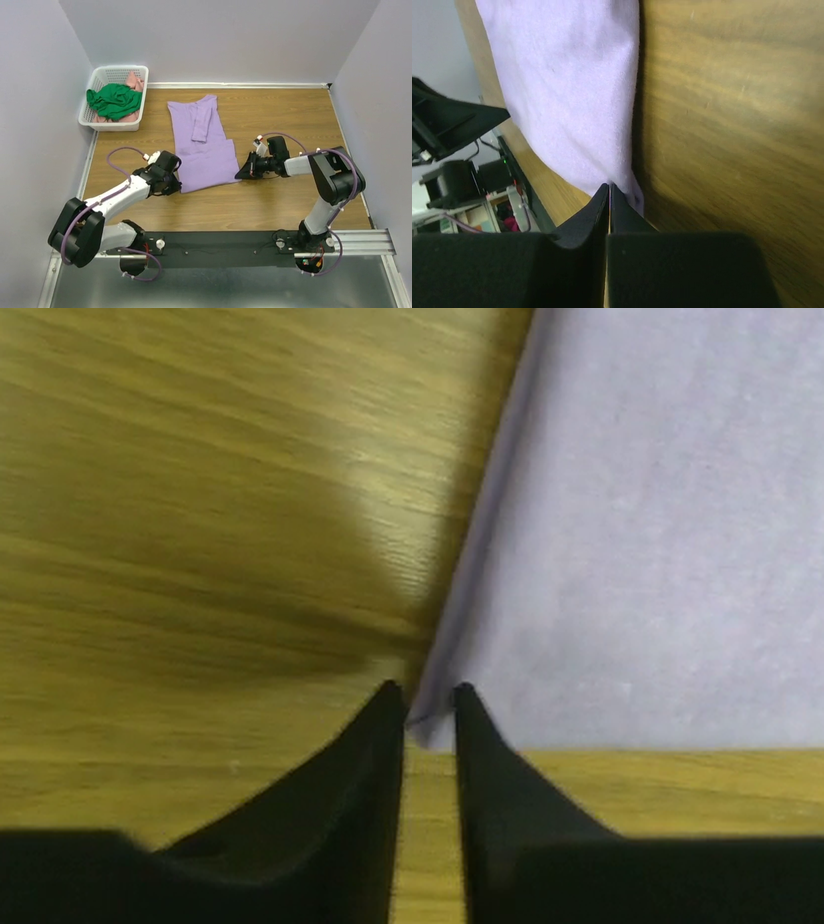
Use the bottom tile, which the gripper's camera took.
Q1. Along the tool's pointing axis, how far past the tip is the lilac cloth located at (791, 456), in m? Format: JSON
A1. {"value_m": 0.048}

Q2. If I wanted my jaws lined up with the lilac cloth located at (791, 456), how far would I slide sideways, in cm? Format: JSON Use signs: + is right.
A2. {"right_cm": 7.8}

